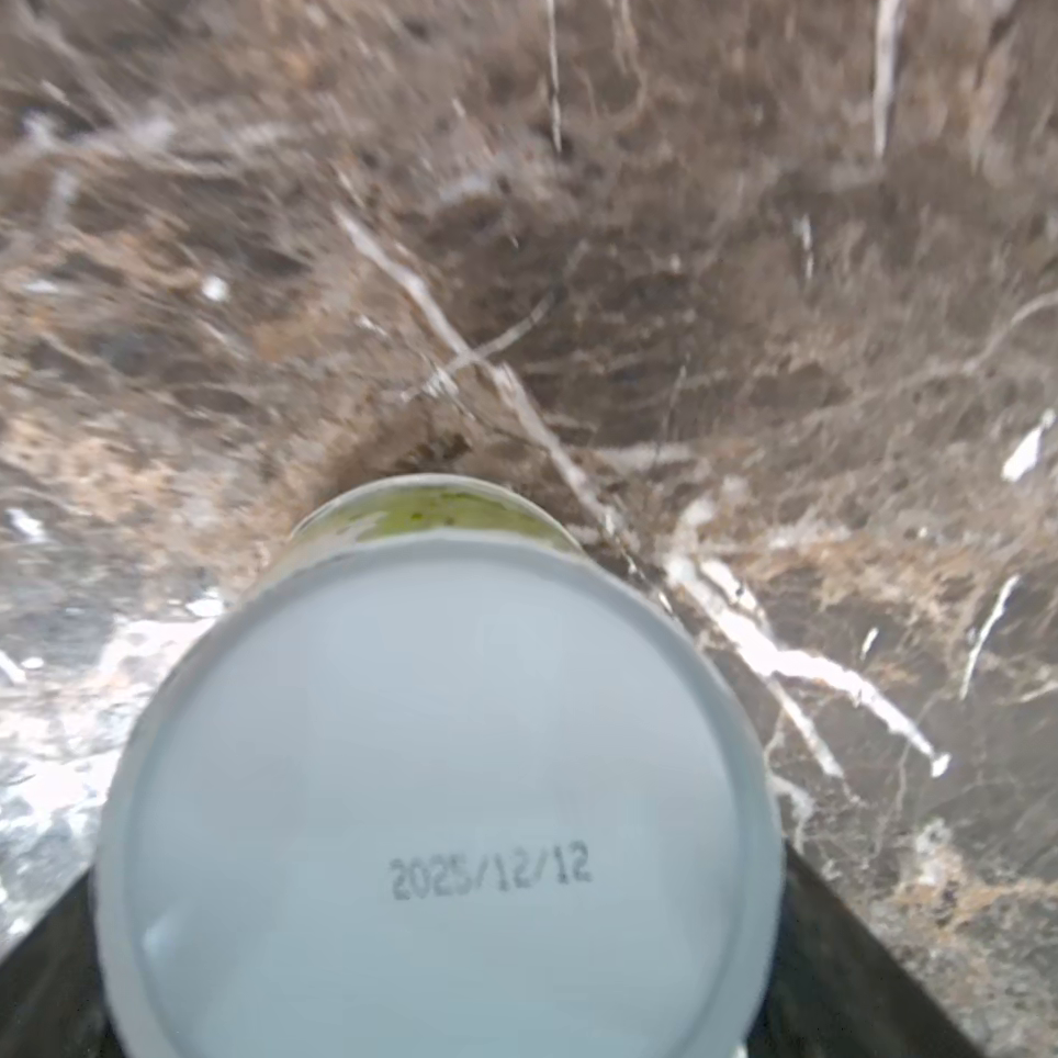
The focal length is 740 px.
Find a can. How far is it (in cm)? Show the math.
Location: (443, 843)
Edges: (109, 800), (771, 800)
Size in pixels = 771 - 109 = 662 px
Real size: about 6.5 cm
Depth = focal length * real size / size in pixels = 740 * 6.5 / 662 = 7.3 cm
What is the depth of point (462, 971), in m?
0.069
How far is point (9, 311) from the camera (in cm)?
13.8
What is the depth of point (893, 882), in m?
0.171
